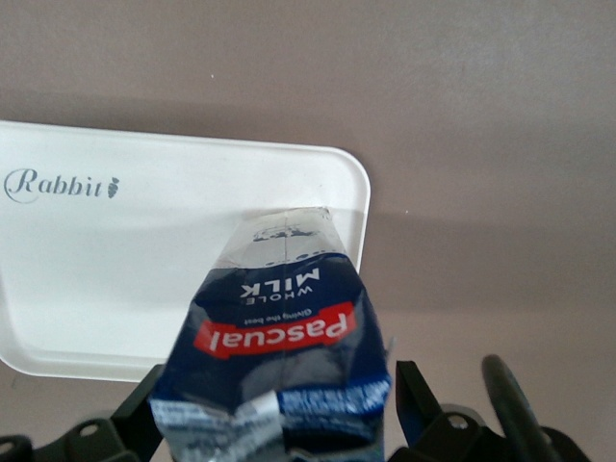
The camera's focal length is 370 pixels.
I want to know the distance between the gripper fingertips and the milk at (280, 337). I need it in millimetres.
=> 52 mm.
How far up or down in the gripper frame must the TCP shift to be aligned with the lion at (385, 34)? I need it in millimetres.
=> Not in the image.
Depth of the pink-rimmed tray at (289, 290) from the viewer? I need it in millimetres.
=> Not in the image.
